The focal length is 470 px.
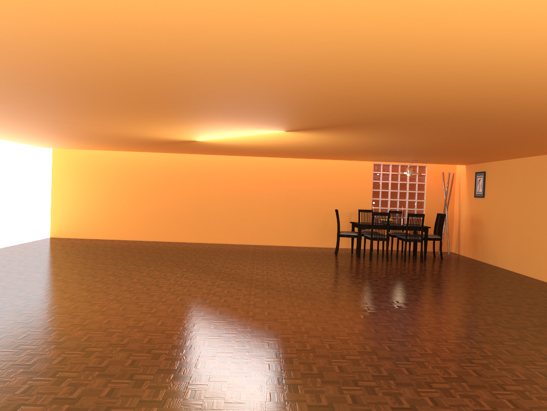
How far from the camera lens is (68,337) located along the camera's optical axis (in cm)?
328

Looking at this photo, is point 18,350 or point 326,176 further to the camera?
point 326,176

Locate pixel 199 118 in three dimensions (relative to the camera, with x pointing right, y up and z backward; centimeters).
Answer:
(-69, 80, -439)

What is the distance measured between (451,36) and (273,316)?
9.19ft

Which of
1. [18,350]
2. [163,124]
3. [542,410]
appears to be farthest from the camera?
[163,124]

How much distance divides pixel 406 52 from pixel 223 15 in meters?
0.87

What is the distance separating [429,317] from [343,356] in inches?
57.5

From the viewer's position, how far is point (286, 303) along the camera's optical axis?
4.56m

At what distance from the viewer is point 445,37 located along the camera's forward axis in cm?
192

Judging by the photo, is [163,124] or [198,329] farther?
[163,124]

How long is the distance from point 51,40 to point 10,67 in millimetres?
728

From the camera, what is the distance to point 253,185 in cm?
938

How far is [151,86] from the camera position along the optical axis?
10.1 feet

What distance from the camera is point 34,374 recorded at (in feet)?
8.61

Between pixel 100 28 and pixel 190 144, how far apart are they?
16.6 ft

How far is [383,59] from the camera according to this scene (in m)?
2.26

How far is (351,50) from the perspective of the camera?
2.15 m

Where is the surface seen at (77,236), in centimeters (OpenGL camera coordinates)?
(-387, -60, -933)

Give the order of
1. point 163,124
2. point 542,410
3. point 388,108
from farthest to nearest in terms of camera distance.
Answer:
point 163,124, point 388,108, point 542,410

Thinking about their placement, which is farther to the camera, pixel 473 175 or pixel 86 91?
pixel 473 175

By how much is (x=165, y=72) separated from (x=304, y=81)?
2.62ft

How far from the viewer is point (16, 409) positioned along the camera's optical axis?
7.26 ft

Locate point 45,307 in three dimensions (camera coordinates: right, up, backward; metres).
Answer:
(-1.96, -0.87, -4.06)
